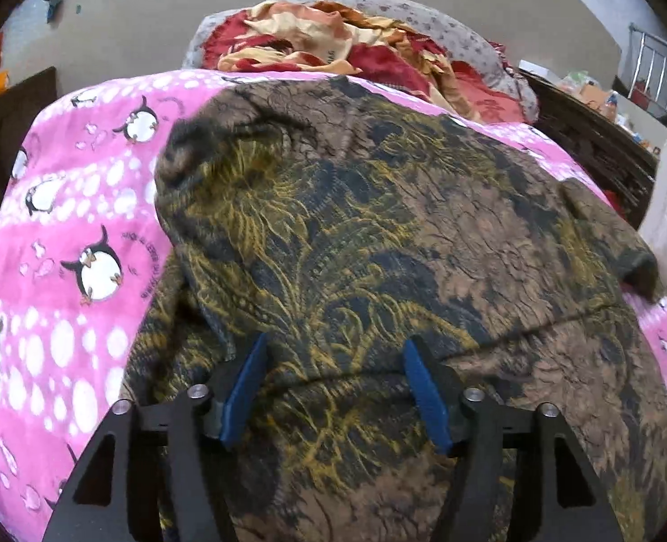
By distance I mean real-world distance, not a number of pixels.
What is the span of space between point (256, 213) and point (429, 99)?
0.68 m

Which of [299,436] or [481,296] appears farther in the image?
[481,296]

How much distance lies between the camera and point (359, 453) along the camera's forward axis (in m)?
0.09

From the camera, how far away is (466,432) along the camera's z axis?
0.06m

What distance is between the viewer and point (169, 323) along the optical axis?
10.1 cm

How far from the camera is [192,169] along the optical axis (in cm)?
14.2

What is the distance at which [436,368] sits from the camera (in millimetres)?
88

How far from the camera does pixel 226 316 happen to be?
0.353ft

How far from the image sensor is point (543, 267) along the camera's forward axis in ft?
0.58

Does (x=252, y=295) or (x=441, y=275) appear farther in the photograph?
(x=441, y=275)

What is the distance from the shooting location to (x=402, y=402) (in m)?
0.10

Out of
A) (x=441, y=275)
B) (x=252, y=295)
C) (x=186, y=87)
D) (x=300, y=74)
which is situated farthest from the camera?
(x=300, y=74)

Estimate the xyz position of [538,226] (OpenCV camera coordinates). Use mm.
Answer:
(187, -41, 200)

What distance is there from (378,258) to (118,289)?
145 mm

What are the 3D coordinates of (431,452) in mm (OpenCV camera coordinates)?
(41, 76, 92)

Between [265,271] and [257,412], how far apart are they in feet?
0.22

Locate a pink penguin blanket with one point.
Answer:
[83,233]
